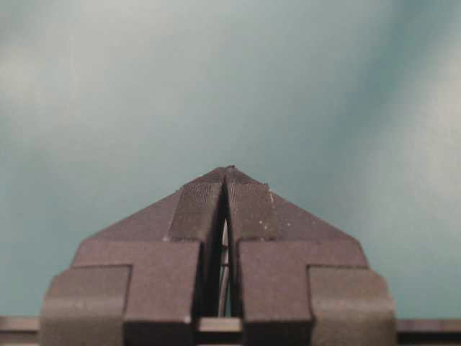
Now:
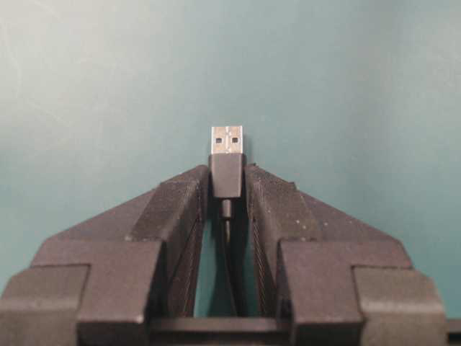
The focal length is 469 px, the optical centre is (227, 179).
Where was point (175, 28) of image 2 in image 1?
[176, 149]
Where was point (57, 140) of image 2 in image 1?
[63, 202]
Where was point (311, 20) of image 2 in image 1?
[274, 174]
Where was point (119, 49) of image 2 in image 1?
[131, 151]
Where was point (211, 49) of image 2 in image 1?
[198, 172]
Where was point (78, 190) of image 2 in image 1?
[67, 244]
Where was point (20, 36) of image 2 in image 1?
[58, 118]
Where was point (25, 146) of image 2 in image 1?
[36, 199]
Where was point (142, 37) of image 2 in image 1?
[150, 148]
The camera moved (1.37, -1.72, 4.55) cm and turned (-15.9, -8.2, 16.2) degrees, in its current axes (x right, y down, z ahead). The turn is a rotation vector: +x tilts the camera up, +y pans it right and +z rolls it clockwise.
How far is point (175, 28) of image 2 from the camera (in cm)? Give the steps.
Same point in image 1: (176, 149)
Lens distortion: small
Without the rotation = (176, 149) rotated by (15.9, 8.2, -16.2) degrees = (216, 22)
Shift in x = 216 - 175 = 41 px
Pixels from centre = 216 - 227 = -11 px
Depth = (focal length × move right - pixels from centre × move ahead) / shift = (469 × 1.37 - (-11) × 4.55) / 41 = (642.53 - (-50.05)) / 41 = 692.58 / 41 = 16.9 cm
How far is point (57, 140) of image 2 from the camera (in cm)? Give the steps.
Same point in image 1: (63, 202)
Lens distortion: small
Without the rotation = (63, 202) rotated by (15.9, 8.2, -16.2) degrees = (128, 108)
Shift in x = 128 - 57 = 71 px
Pixels from centre = 128 - 227 = -99 px
Depth = (focal length × move right - pixels from centre × move ahead) / shift = (469 × 1.37 - (-99) × 4.55) / 71 = (642.53 - (-450.45)) / 71 = 1092.98 / 71 = 15.4 cm
